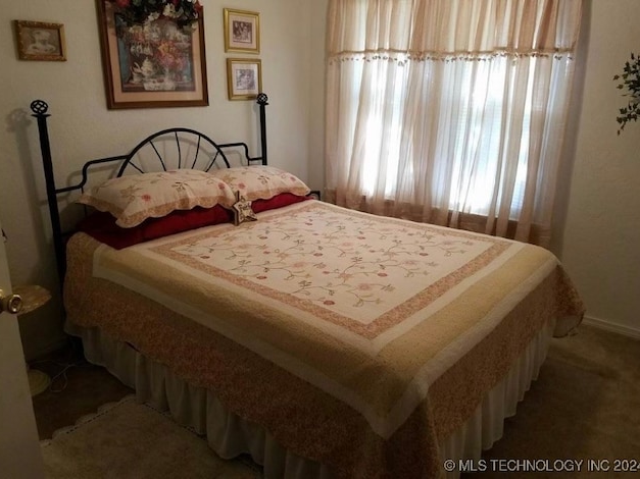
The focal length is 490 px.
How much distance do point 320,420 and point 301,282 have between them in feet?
2.06

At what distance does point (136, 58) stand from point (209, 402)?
2.09m

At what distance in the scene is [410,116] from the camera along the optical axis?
3459 mm

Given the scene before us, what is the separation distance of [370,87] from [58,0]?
81.4 inches

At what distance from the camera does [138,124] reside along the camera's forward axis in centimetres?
303

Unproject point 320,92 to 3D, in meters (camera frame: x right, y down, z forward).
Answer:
(0.00, -1.24, 4.09)

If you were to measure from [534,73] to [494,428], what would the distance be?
2.07 m

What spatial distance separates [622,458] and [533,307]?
0.71 metres

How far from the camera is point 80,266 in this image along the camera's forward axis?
8.38 ft

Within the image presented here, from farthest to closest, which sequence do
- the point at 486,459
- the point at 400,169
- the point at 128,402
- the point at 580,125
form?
the point at 400,169, the point at 580,125, the point at 128,402, the point at 486,459

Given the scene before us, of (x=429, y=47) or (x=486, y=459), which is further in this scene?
(x=429, y=47)

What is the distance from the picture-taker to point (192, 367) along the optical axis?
2.03 metres

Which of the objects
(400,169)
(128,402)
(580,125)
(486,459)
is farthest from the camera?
(400,169)

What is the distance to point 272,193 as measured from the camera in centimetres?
323

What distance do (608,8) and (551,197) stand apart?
109 cm

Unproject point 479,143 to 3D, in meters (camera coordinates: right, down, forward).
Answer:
(1.05, -0.64, 3.19)

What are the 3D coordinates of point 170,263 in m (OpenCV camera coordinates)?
(-0.70, 0.11, 2.28)

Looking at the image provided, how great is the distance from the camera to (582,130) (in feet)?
9.61

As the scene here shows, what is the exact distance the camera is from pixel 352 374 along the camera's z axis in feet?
5.04

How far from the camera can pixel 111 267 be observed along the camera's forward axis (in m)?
2.38

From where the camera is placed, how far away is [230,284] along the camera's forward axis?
204 centimetres

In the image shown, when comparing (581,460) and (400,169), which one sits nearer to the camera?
(581,460)

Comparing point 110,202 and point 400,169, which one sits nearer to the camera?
point 110,202
